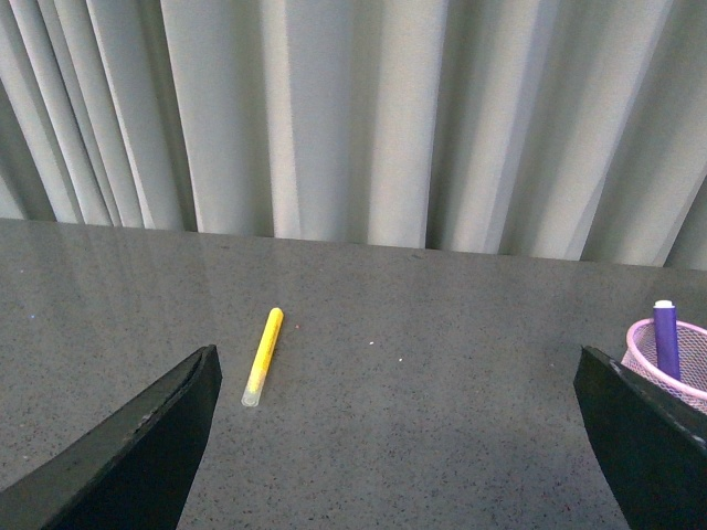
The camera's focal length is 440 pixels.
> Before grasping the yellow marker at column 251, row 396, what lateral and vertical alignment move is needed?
Left: 104 millimeters; down: 236 millimeters.
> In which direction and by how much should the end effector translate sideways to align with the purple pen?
Right: 252 millimeters.
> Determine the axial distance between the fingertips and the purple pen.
Approx. 224 millimeters.
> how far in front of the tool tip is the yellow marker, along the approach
Approx. 219 millimeters.
